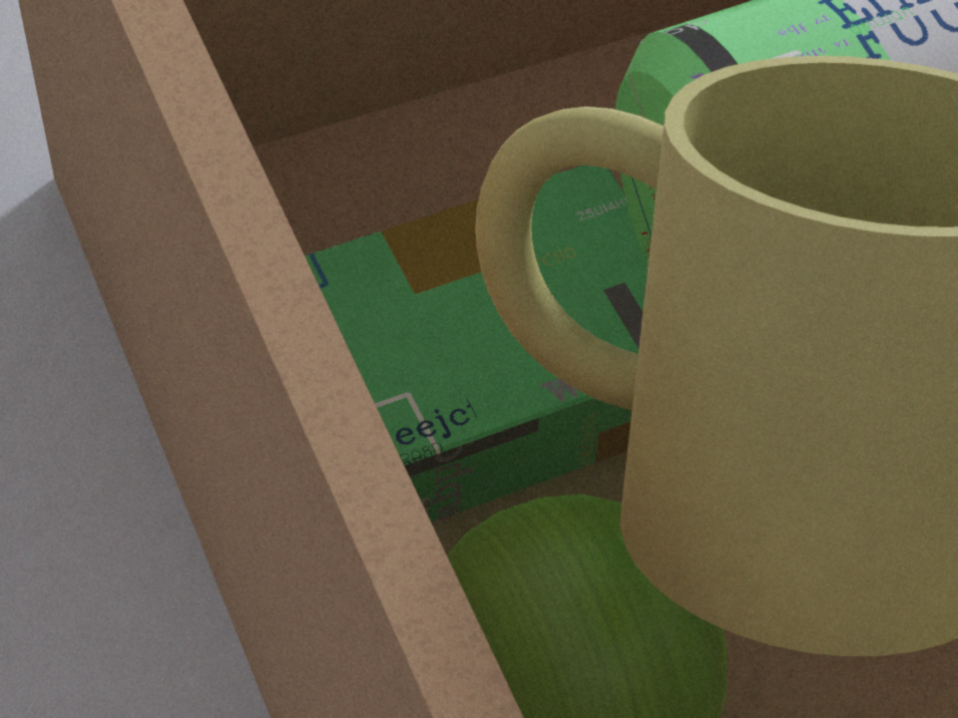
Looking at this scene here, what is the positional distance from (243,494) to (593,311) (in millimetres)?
129

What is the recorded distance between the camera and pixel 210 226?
354mm

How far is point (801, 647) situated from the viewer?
0.36 metres

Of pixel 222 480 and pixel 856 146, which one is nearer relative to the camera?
pixel 856 146

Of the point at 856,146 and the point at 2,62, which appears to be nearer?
the point at 856,146

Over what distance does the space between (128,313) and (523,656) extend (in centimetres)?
13.9

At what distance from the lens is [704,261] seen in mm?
338

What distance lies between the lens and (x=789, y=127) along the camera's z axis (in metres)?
0.38

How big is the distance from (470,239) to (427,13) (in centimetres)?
7.5

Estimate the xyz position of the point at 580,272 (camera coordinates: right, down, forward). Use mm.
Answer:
(24, -20, 522)

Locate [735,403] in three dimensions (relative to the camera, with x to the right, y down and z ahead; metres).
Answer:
(0.040, 0.007, 0.342)

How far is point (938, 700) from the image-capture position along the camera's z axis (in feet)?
1.61

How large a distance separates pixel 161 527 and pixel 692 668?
144 mm

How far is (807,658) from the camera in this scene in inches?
19.55

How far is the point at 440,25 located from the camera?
575 mm

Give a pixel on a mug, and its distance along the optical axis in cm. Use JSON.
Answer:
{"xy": [773, 343], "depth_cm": 33.3}

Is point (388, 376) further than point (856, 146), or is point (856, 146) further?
point (388, 376)

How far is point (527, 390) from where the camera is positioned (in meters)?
0.50
